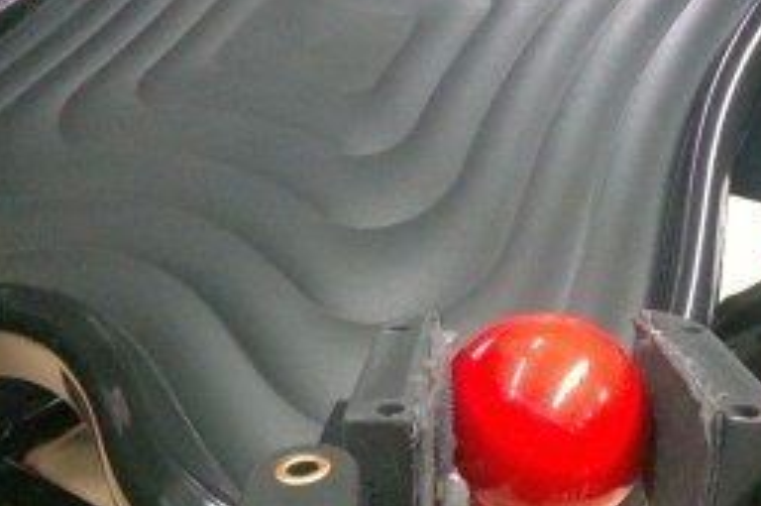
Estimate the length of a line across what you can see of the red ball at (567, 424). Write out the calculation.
Physical span ≈ 2.8 cm
Edges: (456, 424), (643, 424)
Apparent span = 643 - 456 = 187 px
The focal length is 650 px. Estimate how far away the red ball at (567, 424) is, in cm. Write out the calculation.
Depth = focal length × physical span / apparent span = 650 × 2.8 / 187 = 9.7 cm
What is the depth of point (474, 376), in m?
0.10
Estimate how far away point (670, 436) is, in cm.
9.0
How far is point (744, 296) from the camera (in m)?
0.23
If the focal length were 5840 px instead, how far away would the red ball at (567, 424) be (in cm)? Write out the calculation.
Depth = focal length × physical span / apparent span = 5840 × 2.8 / 187 = 87.4 cm
